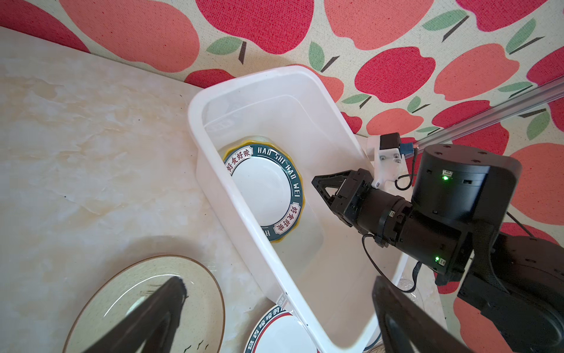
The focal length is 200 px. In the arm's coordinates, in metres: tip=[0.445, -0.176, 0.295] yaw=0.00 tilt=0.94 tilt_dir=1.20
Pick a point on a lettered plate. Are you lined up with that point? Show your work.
Lettered plate: pixel (262, 196)
Going straight down, the gripper lands at: (202, 269)
Error right in the image ≈ 0.098 m
Error up in the image ≈ 0.119 m
Image right, in the arm's axes = (cos(yaw), sin(yaw)) = (cos(0.00), sin(0.00)) = (1.000, 0.000)
Image up, in the arm's axes = (-sin(yaw), cos(yaw)) = (0.000, 1.000)
Move = error right · image right + error up · image up = 0.098 · (1.000, 0.000) + 0.119 · (0.000, 1.000) = (0.098, 0.119) m
Goal = tip + move = (0.445, -0.176) + (0.098, 0.119) = (0.543, -0.057) m
Distance to move = √(0.098² + 0.119²) = 0.154 m
Lined up (within 0.02 m)? 0.154 ≥ 0.02, so no
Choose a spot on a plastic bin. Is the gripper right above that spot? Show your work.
Plastic bin: pixel (196, 122)
Going straight down, the gripper lands at: (202, 269)
Error right in the image ≈ -0.044 m
Error up in the image ≈ 0.138 m
Image right, in the arm's axes = (cos(yaw), sin(yaw)) = (cos(0.00), sin(0.00)) = (1.000, 0.000)
Image up, in the arm's axes = (-sin(yaw), cos(yaw)) = (0.000, 1.000)
Move = error right · image right + error up · image up = -0.044 · (1.000, 0.000) + 0.138 · (0.000, 1.000) = (-0.044, 0.138) m
Goal = tip + move = (0.445, -0.176) + (-0.044, 0.138) = (0.401, -0.038) m
Distance to move = √((-0.044)² + 0.138²) = 0.145 m
Lined up (within 0.02 m)? 0.145 ≥ 0.02, so no
